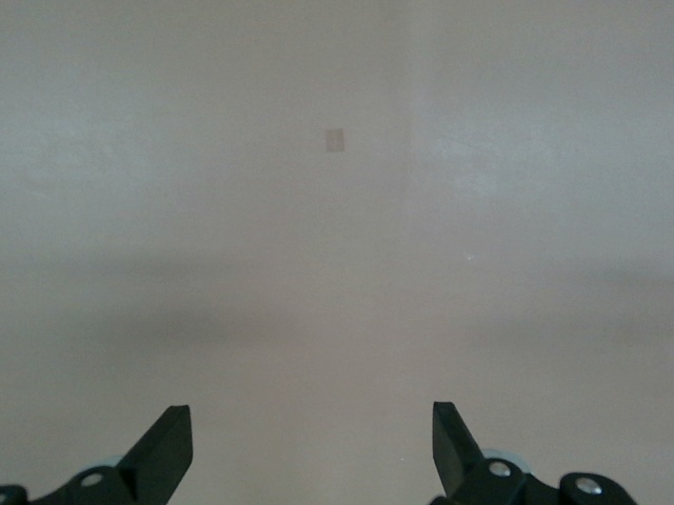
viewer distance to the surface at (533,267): 57.4 cm
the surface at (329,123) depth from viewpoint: 53.5 cm
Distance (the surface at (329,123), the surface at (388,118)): 7.8 cm
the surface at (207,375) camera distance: 57.9 cm
